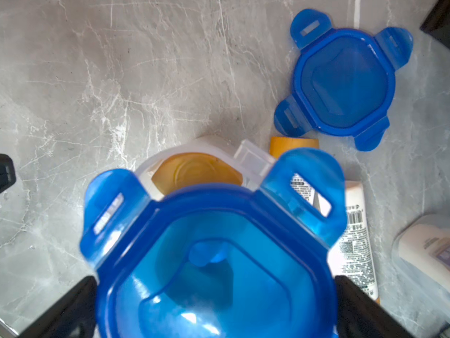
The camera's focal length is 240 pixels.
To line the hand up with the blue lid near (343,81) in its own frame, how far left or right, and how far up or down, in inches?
Move the gripper 4.3in to the right and 1.7in up.
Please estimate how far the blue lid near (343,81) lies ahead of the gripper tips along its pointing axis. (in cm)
I'd say 15.0cm.
